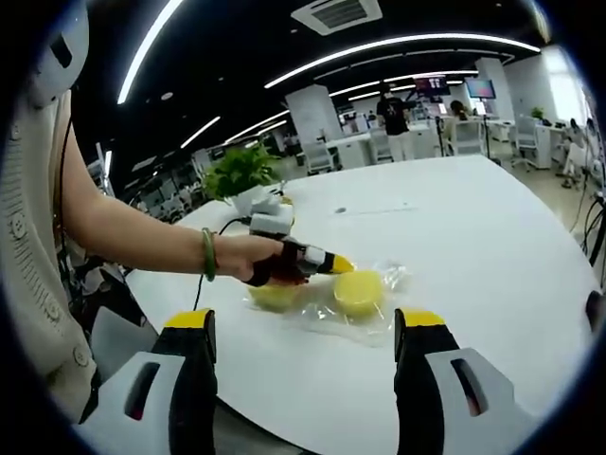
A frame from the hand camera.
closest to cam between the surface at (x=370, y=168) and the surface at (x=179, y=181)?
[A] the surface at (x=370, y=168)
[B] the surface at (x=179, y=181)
[A]
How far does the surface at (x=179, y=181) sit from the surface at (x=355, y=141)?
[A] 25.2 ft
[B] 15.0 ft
[B]
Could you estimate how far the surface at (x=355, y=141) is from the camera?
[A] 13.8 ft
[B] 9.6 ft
[B]
